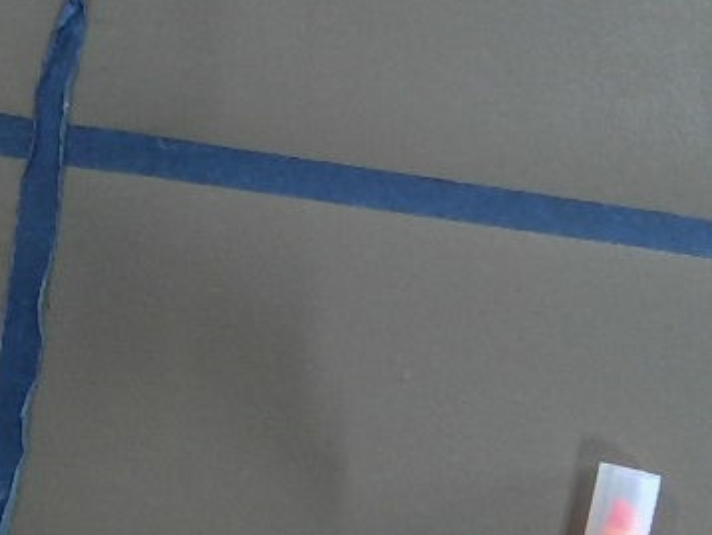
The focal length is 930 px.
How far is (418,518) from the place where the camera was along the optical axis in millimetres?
225

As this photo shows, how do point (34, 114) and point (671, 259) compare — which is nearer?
point (34, 114)

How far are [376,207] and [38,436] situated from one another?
0.319 feet

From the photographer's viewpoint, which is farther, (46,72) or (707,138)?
(707,138)

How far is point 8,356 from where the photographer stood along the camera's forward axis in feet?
0.704

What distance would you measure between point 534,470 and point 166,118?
0.126 metres

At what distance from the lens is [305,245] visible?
0.228m

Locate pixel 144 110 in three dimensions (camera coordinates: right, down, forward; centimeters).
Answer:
(-5.1, -3.7, 22.6)

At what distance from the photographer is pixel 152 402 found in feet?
0.716

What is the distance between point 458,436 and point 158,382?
0.245 ft

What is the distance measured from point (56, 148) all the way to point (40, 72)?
0.018 meters

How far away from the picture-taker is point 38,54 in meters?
0.223

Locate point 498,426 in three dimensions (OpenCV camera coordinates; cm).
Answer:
(3.6, 4.0, 23.0)

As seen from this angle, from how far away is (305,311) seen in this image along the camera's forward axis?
0.742ft

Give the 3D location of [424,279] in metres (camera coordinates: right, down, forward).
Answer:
(0.017, 0.003, 0.231)

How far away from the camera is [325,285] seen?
8.96 inches

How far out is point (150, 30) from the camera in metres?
0.228

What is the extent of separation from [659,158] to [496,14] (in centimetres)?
5.6

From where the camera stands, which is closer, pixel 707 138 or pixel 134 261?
pixel 134 261

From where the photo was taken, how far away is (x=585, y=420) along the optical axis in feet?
0.767

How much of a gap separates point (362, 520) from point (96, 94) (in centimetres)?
12.1
